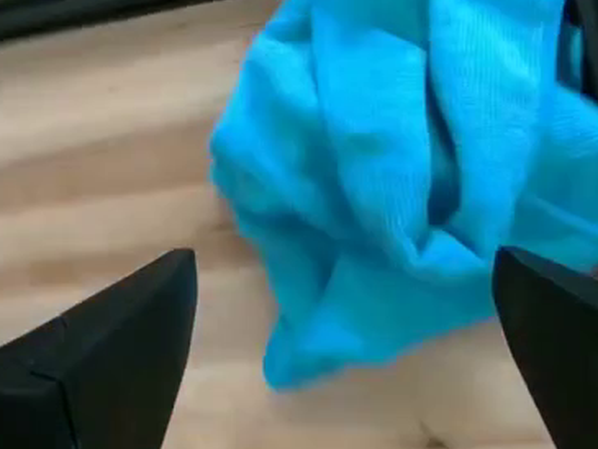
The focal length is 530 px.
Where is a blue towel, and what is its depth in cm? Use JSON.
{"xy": [413, 154], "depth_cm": 21.5}
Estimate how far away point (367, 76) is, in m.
0.231
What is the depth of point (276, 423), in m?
0.249
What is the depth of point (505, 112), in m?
0.216
